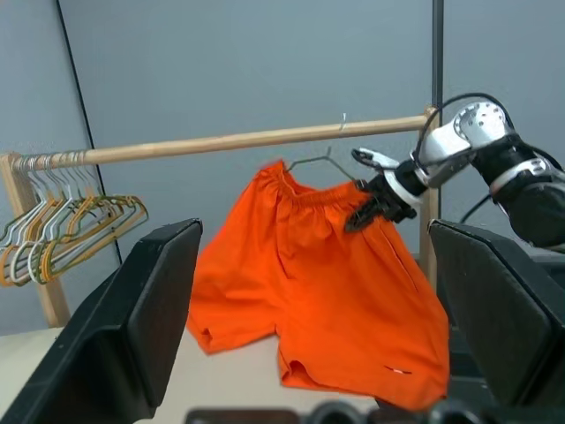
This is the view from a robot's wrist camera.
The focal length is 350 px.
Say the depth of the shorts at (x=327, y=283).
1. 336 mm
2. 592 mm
2
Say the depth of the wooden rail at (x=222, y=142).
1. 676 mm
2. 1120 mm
1
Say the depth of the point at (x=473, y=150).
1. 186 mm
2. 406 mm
2
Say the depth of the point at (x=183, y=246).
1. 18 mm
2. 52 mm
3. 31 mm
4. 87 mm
4
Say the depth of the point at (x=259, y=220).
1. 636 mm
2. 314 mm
1
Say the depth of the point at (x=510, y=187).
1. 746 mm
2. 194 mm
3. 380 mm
3
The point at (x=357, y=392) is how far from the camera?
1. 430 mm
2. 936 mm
1
